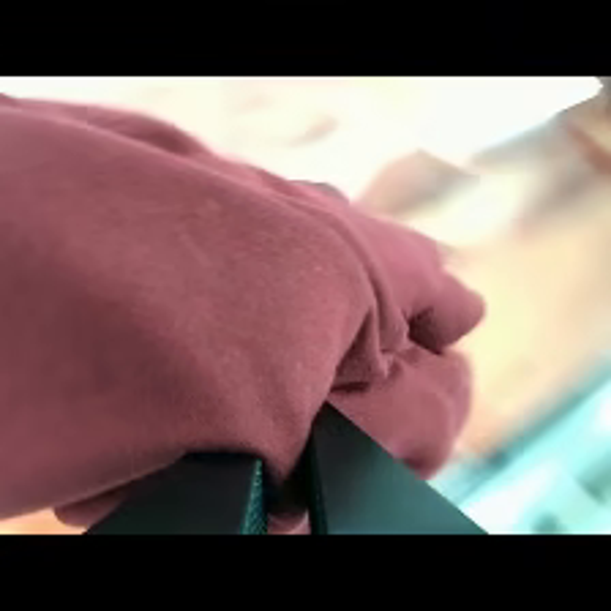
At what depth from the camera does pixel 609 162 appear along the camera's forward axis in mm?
648

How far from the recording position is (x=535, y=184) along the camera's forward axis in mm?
614

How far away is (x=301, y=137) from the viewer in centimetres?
54.0

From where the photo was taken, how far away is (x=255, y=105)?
529mm

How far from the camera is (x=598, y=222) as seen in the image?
0.636 meters

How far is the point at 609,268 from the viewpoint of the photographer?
2.080 ft

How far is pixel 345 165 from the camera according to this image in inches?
21.69

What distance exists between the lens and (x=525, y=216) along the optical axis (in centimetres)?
60.9

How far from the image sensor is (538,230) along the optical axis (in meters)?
0.612
